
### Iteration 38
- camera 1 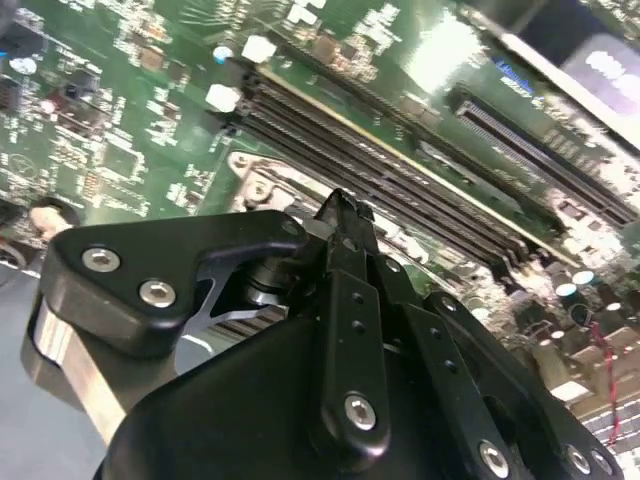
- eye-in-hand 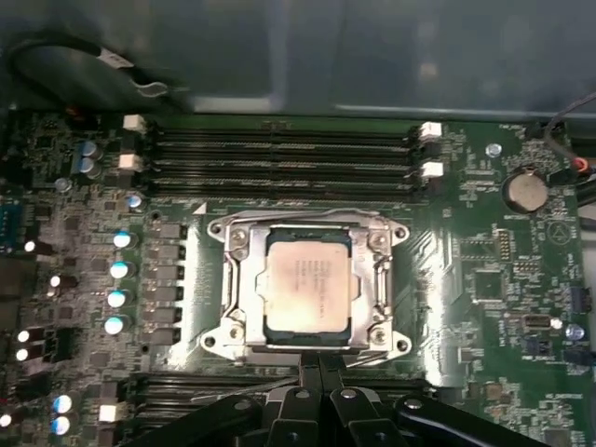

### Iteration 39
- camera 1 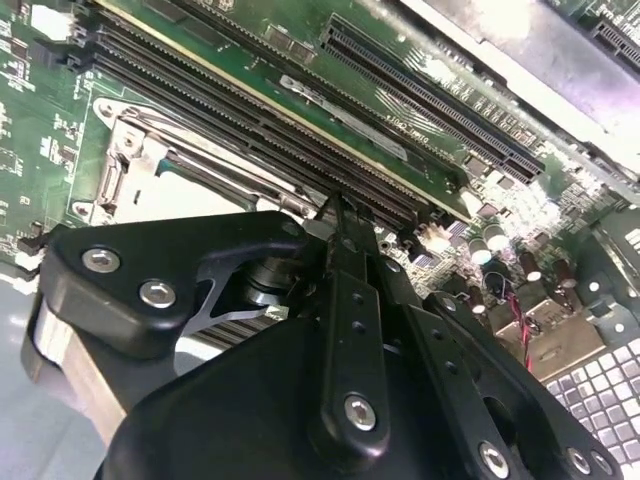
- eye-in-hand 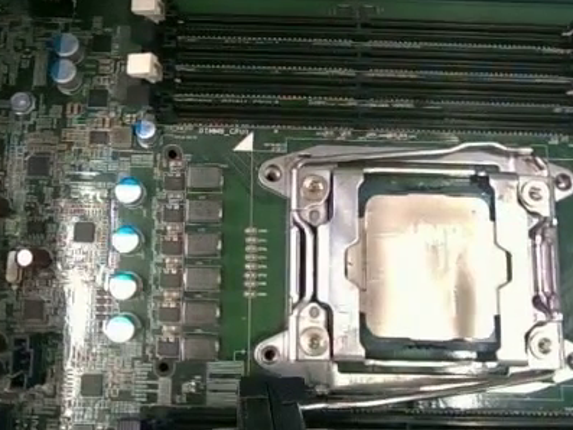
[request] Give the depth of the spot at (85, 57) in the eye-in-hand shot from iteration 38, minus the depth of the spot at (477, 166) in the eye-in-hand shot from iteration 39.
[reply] -1.2 inches
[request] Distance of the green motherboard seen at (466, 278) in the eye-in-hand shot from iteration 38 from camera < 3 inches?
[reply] No
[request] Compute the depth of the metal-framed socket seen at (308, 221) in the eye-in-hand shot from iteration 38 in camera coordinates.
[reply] 7.5 inches
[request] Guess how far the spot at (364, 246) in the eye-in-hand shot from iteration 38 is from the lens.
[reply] 7.2 inches
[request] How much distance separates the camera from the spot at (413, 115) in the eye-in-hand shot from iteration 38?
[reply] 7.8 inches
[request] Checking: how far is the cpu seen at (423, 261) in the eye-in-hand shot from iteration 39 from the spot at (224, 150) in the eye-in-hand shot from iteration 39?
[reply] 2.8 inches
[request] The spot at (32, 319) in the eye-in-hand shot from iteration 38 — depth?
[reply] 7.2 inches
